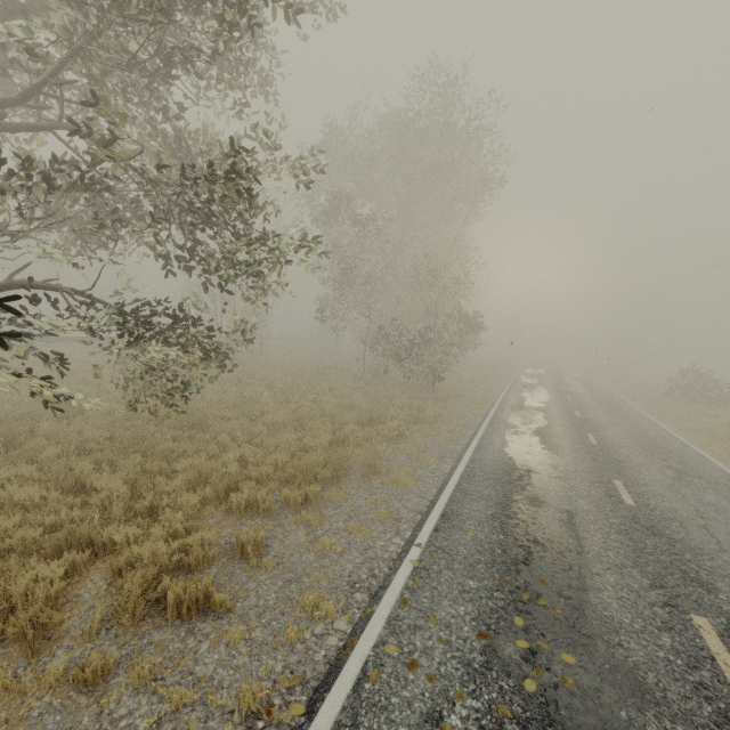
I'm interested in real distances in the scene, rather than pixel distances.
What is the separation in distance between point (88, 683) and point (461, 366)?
3431cm

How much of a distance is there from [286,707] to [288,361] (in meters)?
25.7

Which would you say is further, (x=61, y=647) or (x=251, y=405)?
(x=251, y=405)

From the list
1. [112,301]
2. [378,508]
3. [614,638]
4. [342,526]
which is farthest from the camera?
[112,301]

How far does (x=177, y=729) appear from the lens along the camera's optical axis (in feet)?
10.4

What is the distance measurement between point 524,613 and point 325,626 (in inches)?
96.7

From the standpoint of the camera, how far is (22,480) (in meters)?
6.75

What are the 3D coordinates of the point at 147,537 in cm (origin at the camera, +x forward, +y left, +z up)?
(595, 354, -281)

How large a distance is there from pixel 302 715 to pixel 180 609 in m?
1.93

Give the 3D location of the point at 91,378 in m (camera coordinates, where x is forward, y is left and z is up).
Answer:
(15.54, 11.63, -0.56)

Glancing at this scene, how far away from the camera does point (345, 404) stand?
610 inches

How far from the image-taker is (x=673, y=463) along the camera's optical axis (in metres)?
11.2

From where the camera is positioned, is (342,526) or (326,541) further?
(342,526)

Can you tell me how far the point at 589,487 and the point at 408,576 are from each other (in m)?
5.82

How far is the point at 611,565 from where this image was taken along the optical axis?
222 inches

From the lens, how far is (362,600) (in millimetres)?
4781

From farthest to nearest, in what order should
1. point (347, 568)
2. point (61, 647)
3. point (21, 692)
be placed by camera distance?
point (347, 568), point (61, 647), point (21, 692)

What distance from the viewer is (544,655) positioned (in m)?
3.96

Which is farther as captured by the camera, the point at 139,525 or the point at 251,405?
the point at 251,405

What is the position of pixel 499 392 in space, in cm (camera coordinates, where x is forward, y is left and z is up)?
(2316, -850, -177)

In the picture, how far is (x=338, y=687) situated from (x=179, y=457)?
6.51 meters

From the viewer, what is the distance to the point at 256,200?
6.96 meters

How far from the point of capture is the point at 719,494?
9070 millimetres
